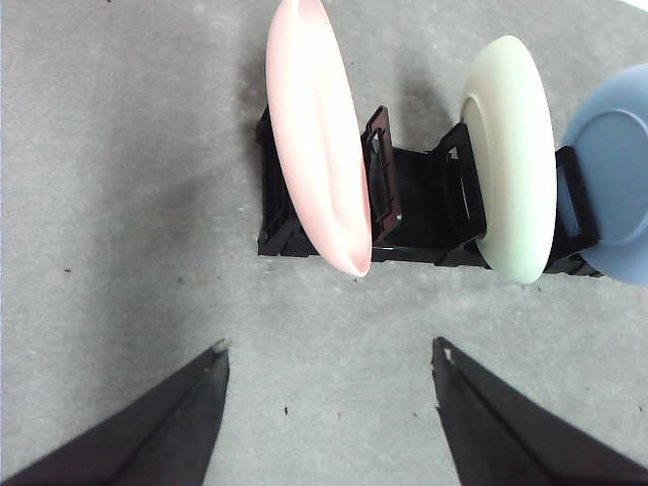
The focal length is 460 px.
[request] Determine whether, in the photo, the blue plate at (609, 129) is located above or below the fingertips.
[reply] above
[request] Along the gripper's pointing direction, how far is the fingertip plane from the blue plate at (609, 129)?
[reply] roughly 12.3 inches
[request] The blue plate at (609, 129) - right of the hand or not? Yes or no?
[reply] yes
